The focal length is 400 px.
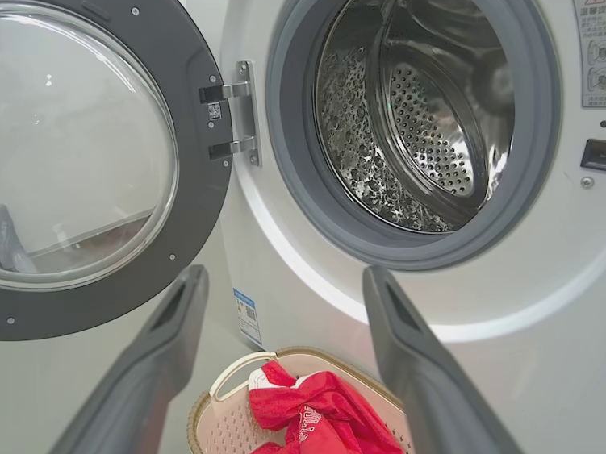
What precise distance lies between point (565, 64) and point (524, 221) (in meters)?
0.12

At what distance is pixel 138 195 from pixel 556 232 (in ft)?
1.37

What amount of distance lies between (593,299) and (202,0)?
0.52m

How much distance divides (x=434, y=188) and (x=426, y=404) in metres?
0.69

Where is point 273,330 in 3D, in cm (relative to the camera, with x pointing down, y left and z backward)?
(17.7, 5.0, -66.3)

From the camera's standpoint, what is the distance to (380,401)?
50.2 cm

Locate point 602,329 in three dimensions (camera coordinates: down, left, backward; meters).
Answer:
(0.080, -0.233, -0.319)

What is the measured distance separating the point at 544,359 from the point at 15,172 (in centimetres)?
51.1

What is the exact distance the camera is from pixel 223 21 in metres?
0.48

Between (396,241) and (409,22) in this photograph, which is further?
(409,22)

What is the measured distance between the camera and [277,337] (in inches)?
26.00

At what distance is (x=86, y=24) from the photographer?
376mm

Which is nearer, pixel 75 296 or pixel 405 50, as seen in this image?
pixel 75 296

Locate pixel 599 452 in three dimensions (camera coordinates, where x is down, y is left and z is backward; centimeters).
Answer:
(20.0, -26.3, -35.4)

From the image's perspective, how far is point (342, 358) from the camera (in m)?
0.56

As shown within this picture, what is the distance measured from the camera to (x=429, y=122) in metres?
0.68

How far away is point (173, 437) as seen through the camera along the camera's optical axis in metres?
0.59

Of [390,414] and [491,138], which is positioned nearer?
[390,414]

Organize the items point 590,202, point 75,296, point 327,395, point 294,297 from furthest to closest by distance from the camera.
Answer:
1. point 294,297
2. point 327,395
3. point 75,296
4. point 590,202

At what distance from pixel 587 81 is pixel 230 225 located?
476 millimetres

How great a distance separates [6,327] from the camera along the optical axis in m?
0.42

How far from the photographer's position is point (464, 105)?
631 mm

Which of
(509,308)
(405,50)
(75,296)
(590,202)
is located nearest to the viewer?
(590,202)
